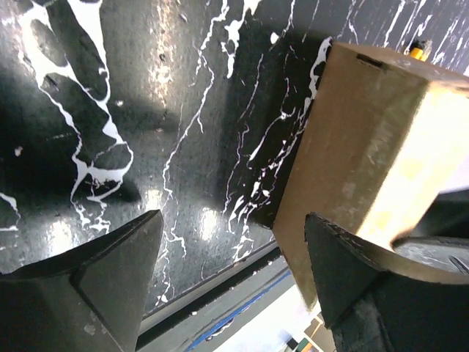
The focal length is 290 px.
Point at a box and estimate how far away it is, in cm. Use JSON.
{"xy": [385, 139], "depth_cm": 14.8}
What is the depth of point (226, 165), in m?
0.186
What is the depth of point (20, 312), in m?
0.054
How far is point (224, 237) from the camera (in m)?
0.235
